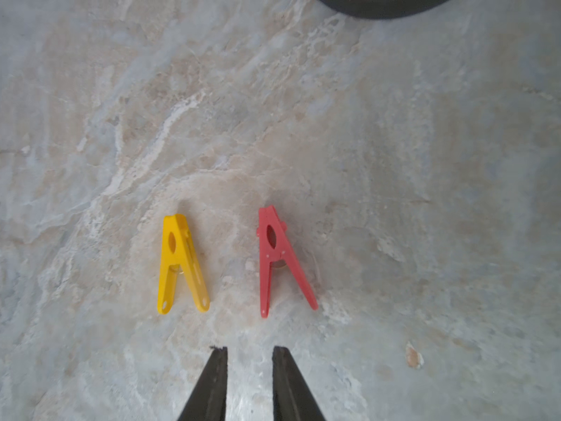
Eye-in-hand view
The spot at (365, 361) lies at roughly 12.7 cm from the camera.
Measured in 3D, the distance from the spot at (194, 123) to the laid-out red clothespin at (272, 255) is 9.2 cm.
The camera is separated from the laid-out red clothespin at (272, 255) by 12.3 cm.
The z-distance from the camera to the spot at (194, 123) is 14.6 cm.
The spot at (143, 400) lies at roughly 13.9 cm from the camera.
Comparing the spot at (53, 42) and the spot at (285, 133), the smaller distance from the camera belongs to the spot at (285, 133).
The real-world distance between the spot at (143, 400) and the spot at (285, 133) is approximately 18.3 cm.
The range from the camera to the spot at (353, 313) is 12.9 cm.
